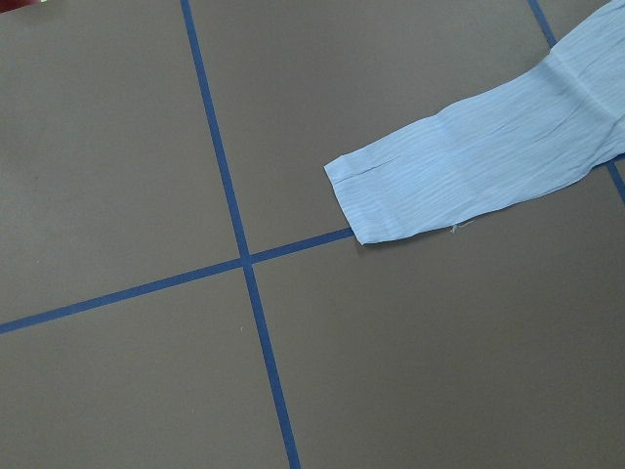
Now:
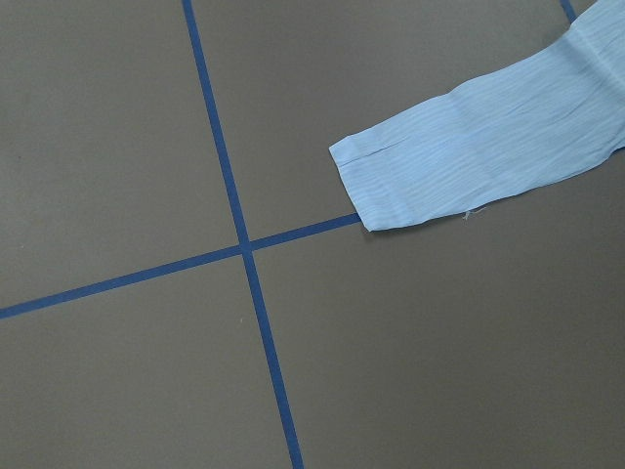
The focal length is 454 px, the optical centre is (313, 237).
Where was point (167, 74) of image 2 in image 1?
[173, 100]
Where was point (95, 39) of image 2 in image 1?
[107, 68]
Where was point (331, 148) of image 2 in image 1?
[326, 166]
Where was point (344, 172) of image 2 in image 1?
[338, 189]
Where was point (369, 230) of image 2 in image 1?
[362, 243]
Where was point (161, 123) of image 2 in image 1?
[168, 145]
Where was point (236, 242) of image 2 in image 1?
[237, 256]
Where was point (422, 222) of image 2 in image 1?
[411, 235]
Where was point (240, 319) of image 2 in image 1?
[241, 328]
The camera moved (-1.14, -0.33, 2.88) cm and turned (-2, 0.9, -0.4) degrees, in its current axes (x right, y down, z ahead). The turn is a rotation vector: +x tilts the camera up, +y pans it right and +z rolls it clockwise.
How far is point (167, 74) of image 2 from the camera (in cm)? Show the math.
Same point in image 1: (173, 100)
Lens distortion: small
Corrected for the turn = (173, 100) rotated by (2, -0.9, 0.4) degrees = (165, 81)
Parallax in y = 81 − 74 = 7 px, too small to triangulate
Depth by eye ≈ 49.8 cm
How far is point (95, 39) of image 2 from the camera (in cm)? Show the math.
Same point in image 1: (107, 68)
Lens distortion: small
Corrected for the turn = (107, 68) rotated by (2, -0.9, 0.4) degrees = (97, 47)
Parallax in y = 47 − 39 = 8 px, too small to triangulate
Depth by eye ≈ 51.2 cm
